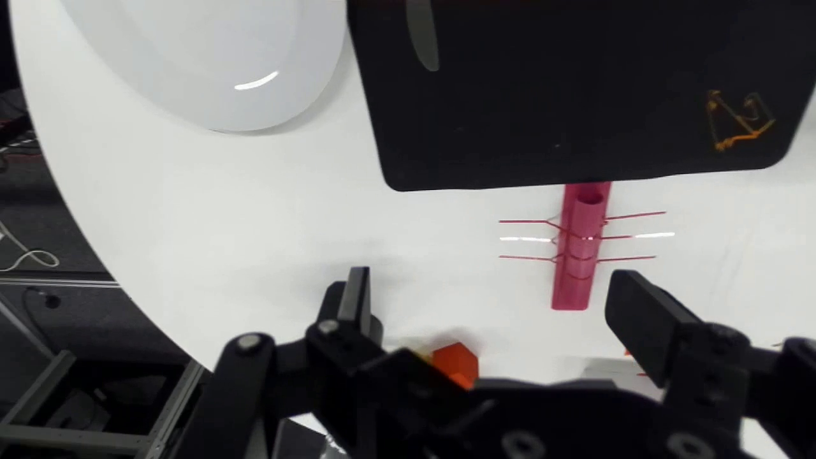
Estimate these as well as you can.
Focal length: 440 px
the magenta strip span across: 41 millimeters.
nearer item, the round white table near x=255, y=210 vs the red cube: The round white table.
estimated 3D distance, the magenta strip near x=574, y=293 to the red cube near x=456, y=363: 200 millimeters.
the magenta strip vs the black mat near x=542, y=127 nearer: The black mat.
